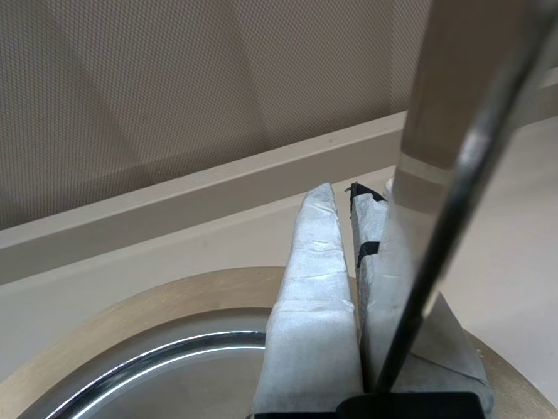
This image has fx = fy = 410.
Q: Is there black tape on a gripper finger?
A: Yes, there is.
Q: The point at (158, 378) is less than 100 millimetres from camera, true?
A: No
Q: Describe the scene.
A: Two gripper fingers wrapped in pale, wrinkled material reach over a round, shiny metal object with a tan rim. A dark-edged, see-through panel slants across the right side. Behind them are a pale surface and a grey-beige textured panel.
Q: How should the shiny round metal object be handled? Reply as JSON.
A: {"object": "shiny round metal object", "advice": "Approach slowly and touch it gently to avoid scratching the polished surface."}
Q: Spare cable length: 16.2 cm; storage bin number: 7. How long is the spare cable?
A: 16.2 cm
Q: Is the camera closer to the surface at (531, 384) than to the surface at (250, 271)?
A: Yes
